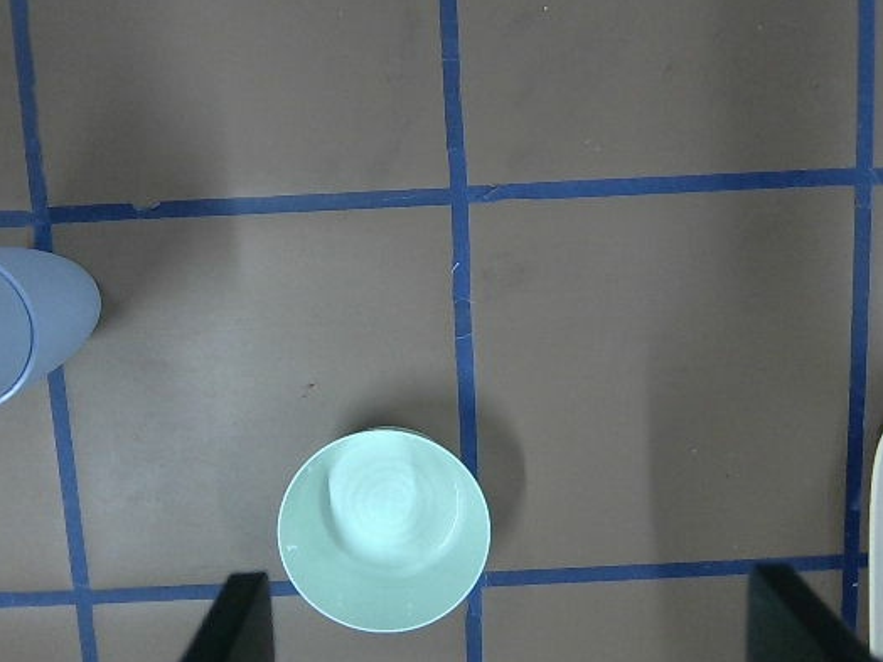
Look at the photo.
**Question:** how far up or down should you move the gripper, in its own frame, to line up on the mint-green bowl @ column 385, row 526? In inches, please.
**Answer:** down: 4.5 in

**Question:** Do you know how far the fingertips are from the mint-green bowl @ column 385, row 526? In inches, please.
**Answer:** 13.3 in

